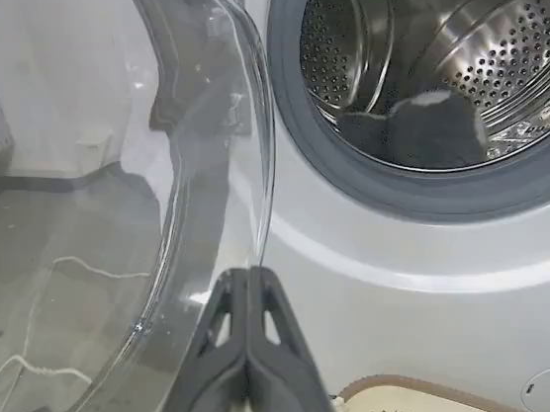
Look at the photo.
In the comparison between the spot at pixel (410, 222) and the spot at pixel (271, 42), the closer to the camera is the spot at pixel (271, 42).
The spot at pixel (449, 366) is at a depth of 58.2 centimetres.
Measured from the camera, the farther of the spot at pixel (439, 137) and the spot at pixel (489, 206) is the spot at pixel (439, 137).
